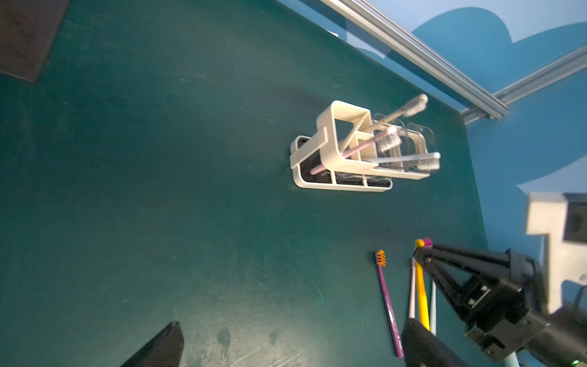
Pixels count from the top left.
Give me the range from the camera to the spot at <326, 129>. No need to be exact. Answer in a sentence.
It's roughly 11 inches from the lens.
depth of the spot at <339, 37>
No need to be exact. Tell me briefly.
Estimated at 20 inches.
Please estimate how far the spot at <55, 254> lies from the spot at <339, 37>. No need to be exact. Tell me briefly.
Somewhere around 23 inches.
If you stretched a string from the spot at <496, 102> straight to the spot at <552, 99>, how long would it be? No need to be exact. Tell me briefly.
Roughly 4 inches in a straight line.
